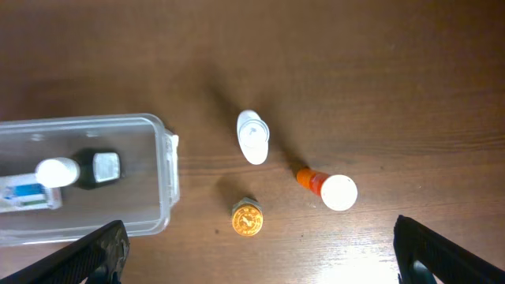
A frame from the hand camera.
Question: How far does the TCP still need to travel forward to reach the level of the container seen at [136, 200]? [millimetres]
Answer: 232 mm

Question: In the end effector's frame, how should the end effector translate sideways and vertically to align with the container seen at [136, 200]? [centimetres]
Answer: 16.9 cm left and 16.4 cm down

